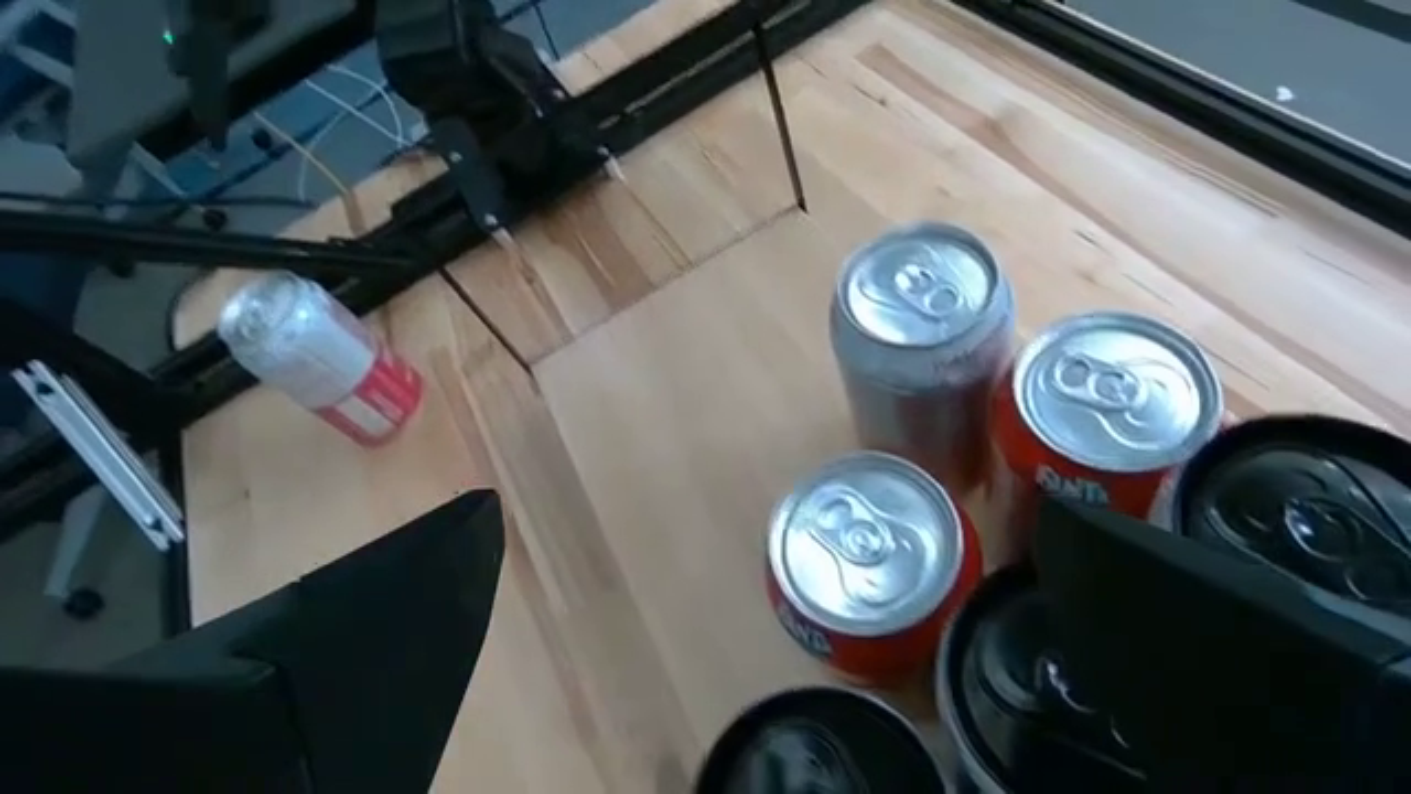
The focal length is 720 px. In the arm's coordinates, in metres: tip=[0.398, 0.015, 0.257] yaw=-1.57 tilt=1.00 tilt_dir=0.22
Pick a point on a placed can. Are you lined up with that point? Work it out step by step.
Placed can: pixel (874, 543)
Where the gripper would land, going straight down: (885, 683)
Offset right in the image ≈ 0.003 m
Offset up in the image ≈ 0.035 m
Image right, in the arm's axes = (cos(yaw), sin(yaw)) = (cos(-1.57), sin(-1.57)) = (0.001, -1.000)
Image up, in the arm's axes = (-sin(yaw), cos(yaw)) = (1.000, 0.001)
Move = offset right × image right + offset up × image up = 0.003 × (0.001, -1.000) + 0.035 × (1.000, 0.001) = (0.035, -0.003) m
Target = tip + move = (0.398, 0.015) + (0.035, -0.003) = (0.433, 0.012) m
Distance to move = √(0.035² + (-0.003)²) = 0.035 m
Lined up (within 0.02 m)? 0.035 ≥ 0.02, so no
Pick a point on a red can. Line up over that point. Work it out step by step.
Red can: pixel (1110, 406)
Where the gripper would land, going straight down: (885, 683)
Offset right in the image ≈ 0.074 m
Offset up in the image ≈ 0.068 m
Image right, in the arm's axes = (cos(yaw), sin(yaw)) = (cos(-1.57), sin(-1.57)) = (0.001, -1.000)
Image up, in the arm's axes = (-sin(yaw), cos(yaw)) = (1.000, 0.001)
Move = offset right × image right + offset up × image up = 0.074 × (0.001, -1.000) + 0.068 × (1.000, 0.001) = (0.068, -0.074) m
Target = tip + move = (0.398, 0.015) + (0.068, -0.074) = (0.466, -0.059) m
Distance to move = √(0.068² + (-0.074)²) = 0.100 m
Lined up to begin with (within 0.02 m)? 0.100 ≥ 0.02, so no
